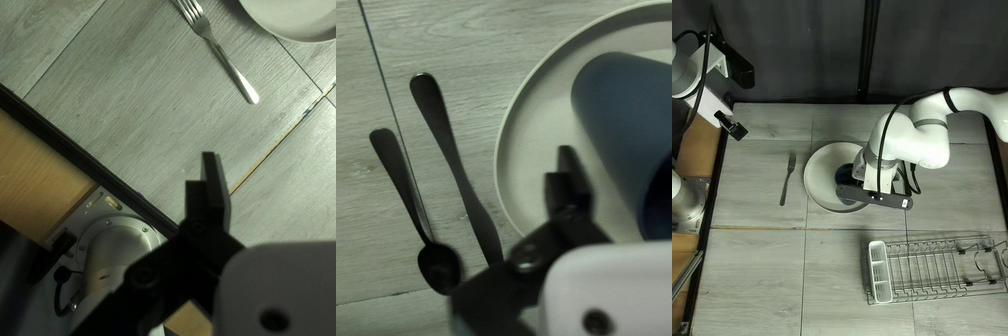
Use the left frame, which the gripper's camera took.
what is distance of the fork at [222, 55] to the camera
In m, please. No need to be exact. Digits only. 0.46
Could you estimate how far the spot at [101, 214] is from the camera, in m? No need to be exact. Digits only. 0.51
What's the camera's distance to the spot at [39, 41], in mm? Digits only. 427
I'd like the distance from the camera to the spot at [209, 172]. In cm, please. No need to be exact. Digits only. 13
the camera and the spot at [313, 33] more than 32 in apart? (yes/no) No
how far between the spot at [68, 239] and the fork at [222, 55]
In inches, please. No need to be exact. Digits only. 13
